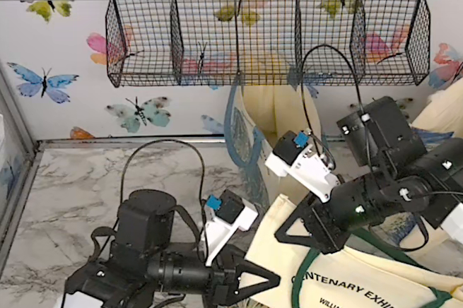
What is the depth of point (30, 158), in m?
1.258
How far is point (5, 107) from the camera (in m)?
1.149
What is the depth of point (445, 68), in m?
1.128
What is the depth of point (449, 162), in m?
0.519
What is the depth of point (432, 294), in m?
0.694
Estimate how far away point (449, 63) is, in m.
1.119
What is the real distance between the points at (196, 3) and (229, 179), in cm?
38.4
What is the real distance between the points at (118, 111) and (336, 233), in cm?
75.4
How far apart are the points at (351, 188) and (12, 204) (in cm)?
87.3
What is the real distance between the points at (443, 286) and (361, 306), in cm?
12.3
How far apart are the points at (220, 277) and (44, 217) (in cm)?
61.0
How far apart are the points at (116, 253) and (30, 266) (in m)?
0.495
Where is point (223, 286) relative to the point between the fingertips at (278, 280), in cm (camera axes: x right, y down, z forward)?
-6.9, -0.4, -6.6
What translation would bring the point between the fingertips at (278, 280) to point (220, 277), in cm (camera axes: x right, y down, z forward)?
-7.2, -1.5, -7.2
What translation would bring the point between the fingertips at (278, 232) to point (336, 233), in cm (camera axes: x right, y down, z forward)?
6.6, -0.5, -8.2
